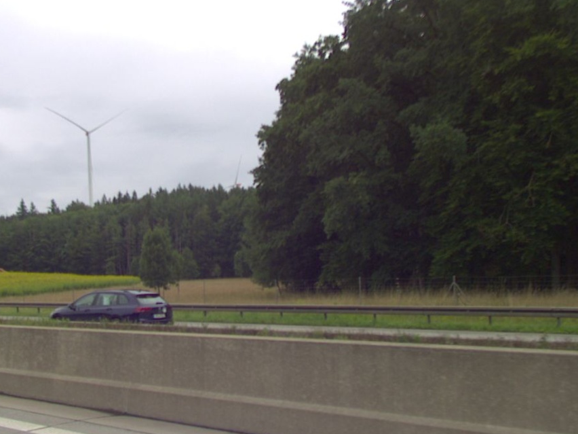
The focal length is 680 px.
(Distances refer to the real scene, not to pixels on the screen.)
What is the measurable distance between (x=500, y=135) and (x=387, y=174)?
891cm

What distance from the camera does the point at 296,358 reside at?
22.3ft

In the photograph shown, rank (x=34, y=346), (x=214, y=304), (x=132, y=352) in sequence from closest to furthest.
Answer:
(x=132, y=352) < (x=34, y=346) < (x=214, y=304)

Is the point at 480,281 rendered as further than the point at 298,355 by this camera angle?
Yes

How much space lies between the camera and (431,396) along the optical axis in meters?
6.01

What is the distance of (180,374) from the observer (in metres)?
7.46

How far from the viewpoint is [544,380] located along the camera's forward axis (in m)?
5.60

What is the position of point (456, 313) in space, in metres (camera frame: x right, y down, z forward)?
(5.51, 3.22, 24.04)

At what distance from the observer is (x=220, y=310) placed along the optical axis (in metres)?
17.8

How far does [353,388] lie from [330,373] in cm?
25

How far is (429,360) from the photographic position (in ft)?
20.0

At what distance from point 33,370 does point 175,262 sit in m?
66.4

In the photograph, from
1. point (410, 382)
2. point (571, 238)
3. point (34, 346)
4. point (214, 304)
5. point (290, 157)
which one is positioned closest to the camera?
point (410, 382)

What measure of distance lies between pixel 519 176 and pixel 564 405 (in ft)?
131

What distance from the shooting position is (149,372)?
25.3 ft

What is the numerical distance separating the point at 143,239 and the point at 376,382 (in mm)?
70036

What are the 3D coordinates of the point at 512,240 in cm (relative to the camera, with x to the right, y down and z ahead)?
(1273, 145, 4253)

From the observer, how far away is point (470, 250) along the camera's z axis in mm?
45892

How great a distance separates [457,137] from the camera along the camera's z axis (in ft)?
138

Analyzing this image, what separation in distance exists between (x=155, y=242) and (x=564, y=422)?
7052 centimetres

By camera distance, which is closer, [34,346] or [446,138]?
[34,346]

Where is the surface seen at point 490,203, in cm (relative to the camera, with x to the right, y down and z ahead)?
(1224, -66, 4555)

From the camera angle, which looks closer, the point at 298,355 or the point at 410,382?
the point at 410,382
